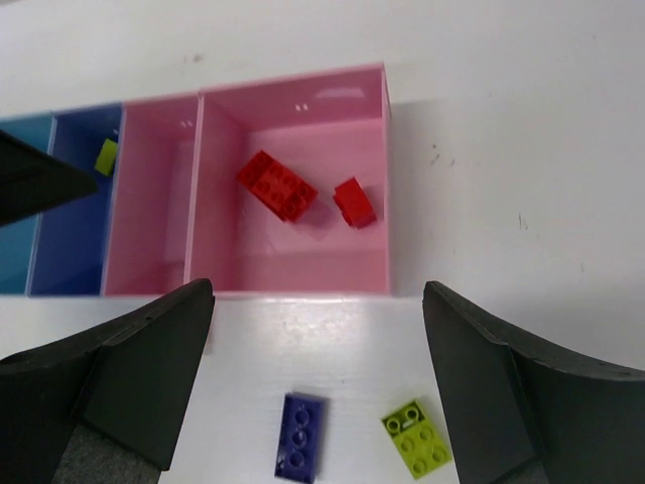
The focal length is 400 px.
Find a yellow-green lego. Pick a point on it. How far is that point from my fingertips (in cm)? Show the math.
Where the fingertips would meet: pixel (315, 290), depth ≈ 14.9 cm
Yellow-green lego: pixel (424, 453), depth ≈ 28.2 cm
Ahead = object depth - fingertip depth = 28.2 - 14.9 = 13.3 cm
Right of the fingertips ≈ 7.3 cm
Down from the fingertips ≈ 13.5 cm
Total distance = √(ahead² + right² + down²) = √(13.3² + 7.3² + 13.5²) = 20.3 cm
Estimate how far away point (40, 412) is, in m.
0.06
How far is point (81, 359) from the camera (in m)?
0.07
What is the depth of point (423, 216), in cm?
33.1
